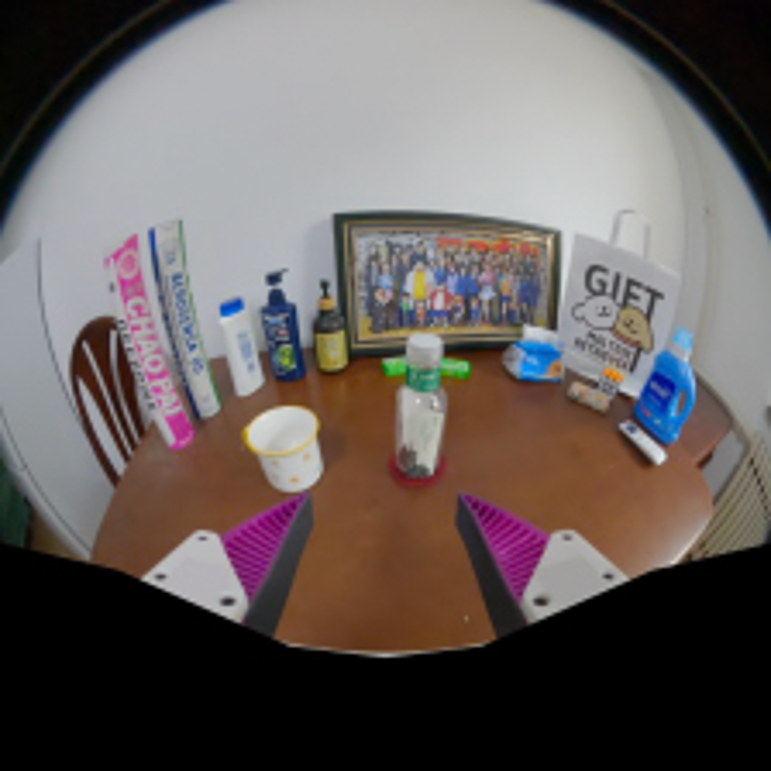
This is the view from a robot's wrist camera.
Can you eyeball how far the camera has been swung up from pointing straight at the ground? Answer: 56°.
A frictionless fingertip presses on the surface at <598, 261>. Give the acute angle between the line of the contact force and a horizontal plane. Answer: 2°.
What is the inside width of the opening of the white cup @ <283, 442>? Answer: 8.6 cm.
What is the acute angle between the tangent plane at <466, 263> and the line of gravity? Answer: 10°.
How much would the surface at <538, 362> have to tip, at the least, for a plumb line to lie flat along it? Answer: 16°.
